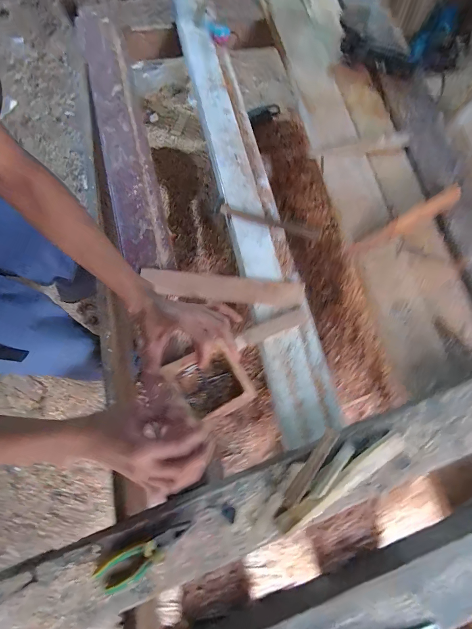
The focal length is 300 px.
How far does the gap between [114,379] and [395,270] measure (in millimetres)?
731

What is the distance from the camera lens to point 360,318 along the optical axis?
1073 mm

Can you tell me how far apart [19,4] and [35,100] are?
643 millimetres

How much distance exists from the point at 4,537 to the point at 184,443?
4.193 feet

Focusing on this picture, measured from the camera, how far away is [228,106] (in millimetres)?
883

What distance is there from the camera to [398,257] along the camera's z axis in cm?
73.1

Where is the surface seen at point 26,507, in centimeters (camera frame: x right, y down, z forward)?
(-79.5, 73.1, 112.4)

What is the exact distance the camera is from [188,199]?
1.347 metres

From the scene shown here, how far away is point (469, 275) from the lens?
73.5 centimetres

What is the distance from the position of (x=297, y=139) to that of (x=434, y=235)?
2.729 ft

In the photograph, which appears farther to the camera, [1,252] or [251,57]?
[251,57]

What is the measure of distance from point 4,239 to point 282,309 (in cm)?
56.4

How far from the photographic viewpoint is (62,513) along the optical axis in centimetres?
111.1

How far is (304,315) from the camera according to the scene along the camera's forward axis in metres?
0.718

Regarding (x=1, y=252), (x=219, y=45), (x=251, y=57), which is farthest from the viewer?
(x=251, y=57)

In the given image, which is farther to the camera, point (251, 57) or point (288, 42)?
point (251, 57)

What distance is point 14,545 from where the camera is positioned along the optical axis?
1.070m

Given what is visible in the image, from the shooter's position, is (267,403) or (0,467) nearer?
(267,403)

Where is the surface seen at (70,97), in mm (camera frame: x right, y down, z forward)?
(-918, -1200, 1638)

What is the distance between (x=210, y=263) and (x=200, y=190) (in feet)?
1.329

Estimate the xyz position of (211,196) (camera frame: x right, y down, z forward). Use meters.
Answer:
(-0.106, -0.509, 1.282)

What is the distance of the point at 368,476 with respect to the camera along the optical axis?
0.538 meters

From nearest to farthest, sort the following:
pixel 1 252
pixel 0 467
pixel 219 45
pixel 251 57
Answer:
pixel 1 252, pixel 219 45, pixel 0 467, pixel 251 57
